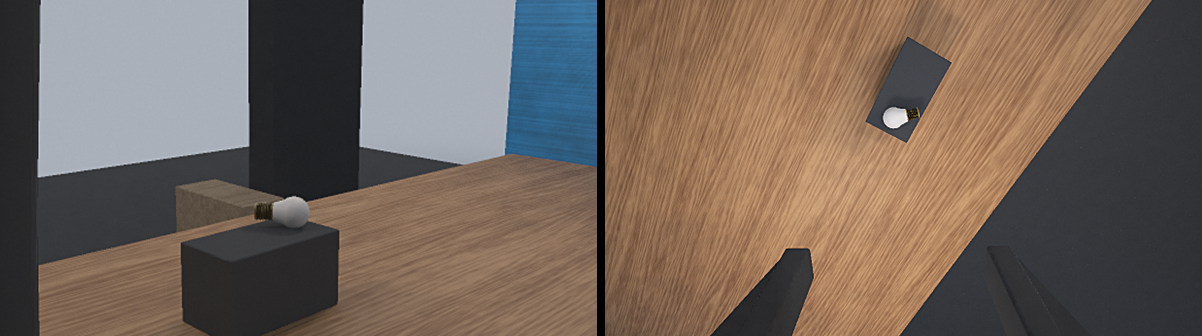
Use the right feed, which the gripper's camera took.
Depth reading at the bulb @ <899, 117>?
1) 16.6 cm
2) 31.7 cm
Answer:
2
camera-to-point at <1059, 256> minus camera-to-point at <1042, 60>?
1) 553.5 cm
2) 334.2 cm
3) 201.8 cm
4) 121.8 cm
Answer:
4
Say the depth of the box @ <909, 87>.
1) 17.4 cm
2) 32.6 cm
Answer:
2
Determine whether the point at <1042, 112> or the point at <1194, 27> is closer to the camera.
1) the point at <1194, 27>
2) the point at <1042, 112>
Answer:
2
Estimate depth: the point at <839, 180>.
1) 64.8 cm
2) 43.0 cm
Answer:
2
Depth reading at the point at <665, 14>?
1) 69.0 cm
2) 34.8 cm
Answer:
2
